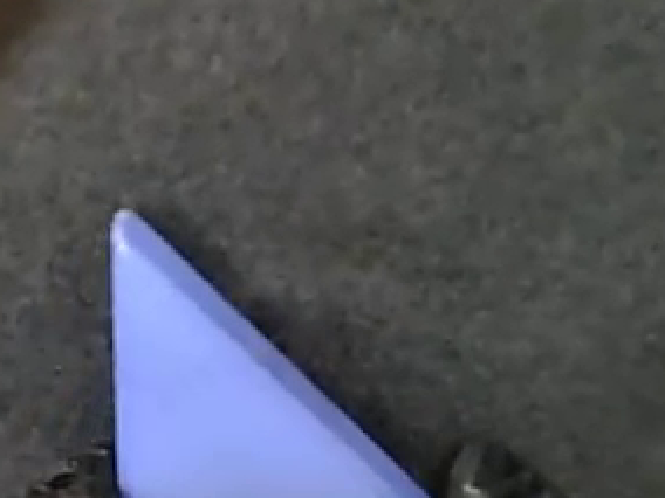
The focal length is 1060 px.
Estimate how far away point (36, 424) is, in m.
0.115
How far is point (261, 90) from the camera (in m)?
0.098
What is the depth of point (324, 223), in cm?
10.4
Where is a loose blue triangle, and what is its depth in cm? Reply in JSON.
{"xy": [228, 485], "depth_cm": 11.0}
